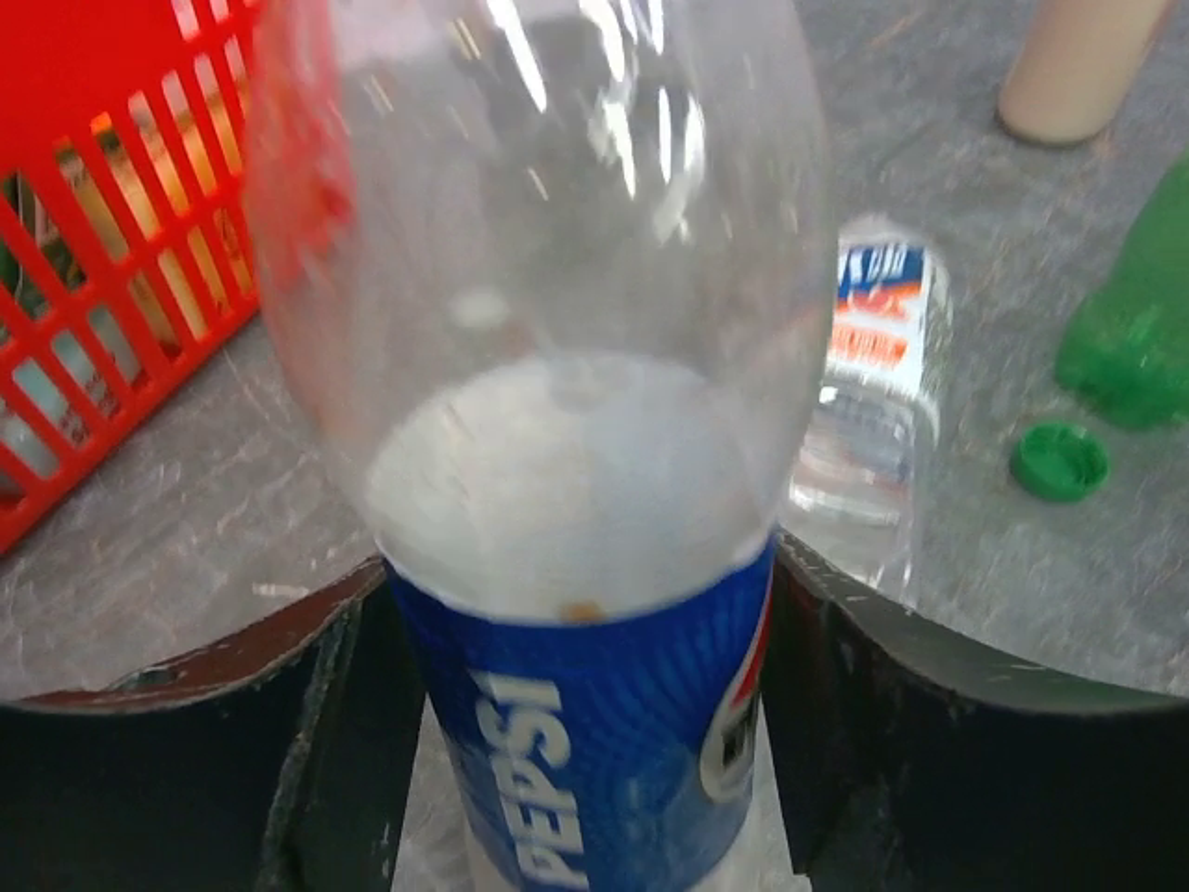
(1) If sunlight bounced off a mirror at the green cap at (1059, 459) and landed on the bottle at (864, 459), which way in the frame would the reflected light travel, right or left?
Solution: Left
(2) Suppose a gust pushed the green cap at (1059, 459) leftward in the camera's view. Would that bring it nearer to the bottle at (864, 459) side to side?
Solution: Yes
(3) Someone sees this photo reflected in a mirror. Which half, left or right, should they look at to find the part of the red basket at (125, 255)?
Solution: Right
